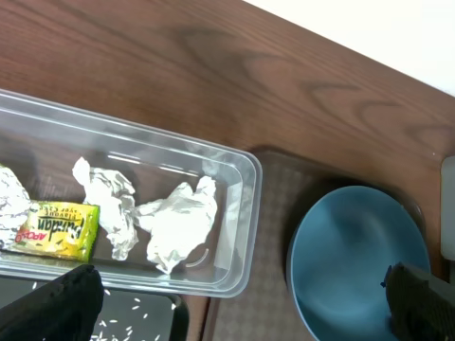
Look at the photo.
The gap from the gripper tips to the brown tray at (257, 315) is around 300 millimeters.
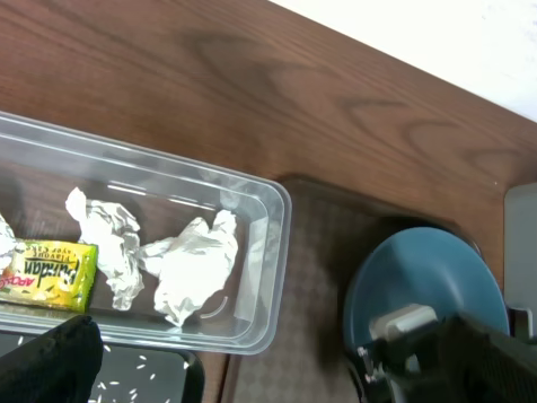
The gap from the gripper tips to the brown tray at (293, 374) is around 303 millimeters.
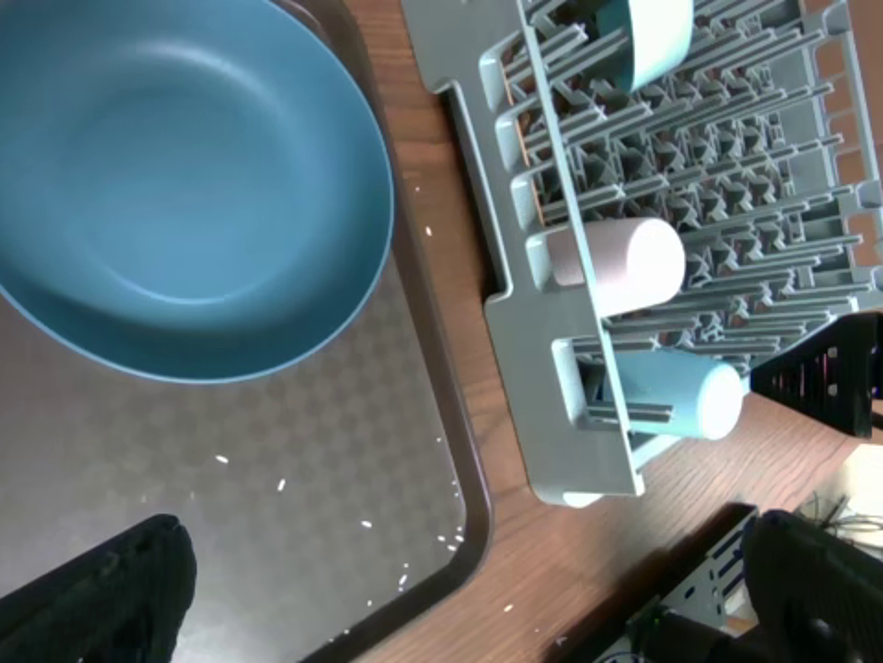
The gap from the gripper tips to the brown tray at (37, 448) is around 275 millimeters.
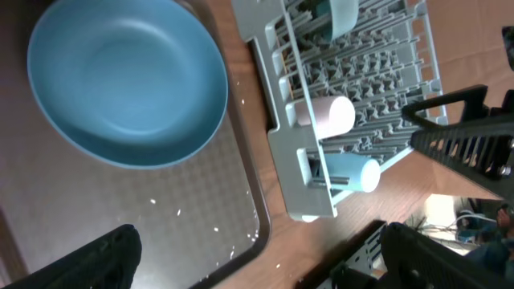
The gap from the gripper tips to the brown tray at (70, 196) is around 276 millimeters.
